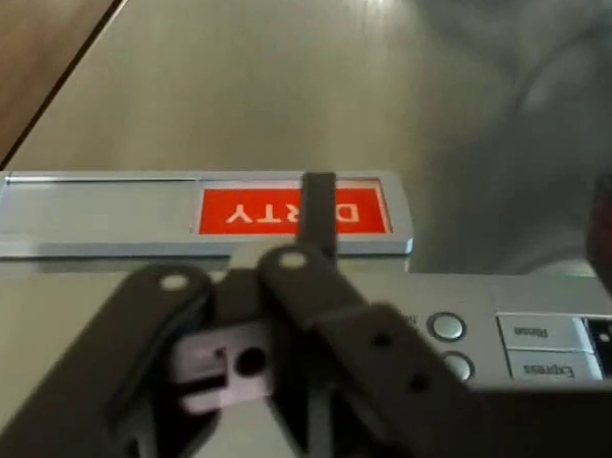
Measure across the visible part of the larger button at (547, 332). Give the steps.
True span ≈ 2.8 cm
Edge pixels: (501, 330), (586, 334)
Apparent span = √((586 − 501)² + (334 − 330)²) = 85 px
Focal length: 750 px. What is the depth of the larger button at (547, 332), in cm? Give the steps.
Depth = focal length × true span / apparent span = 750 × 2.8 / 85 = 24.7 cm
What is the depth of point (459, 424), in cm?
7.8
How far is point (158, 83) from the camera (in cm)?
42.9
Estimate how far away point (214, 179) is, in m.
0.326
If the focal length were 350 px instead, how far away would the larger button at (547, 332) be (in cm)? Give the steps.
Depth = focal length × true span / apparent span = 350 × 2.8 / 85 = 11.5 cm
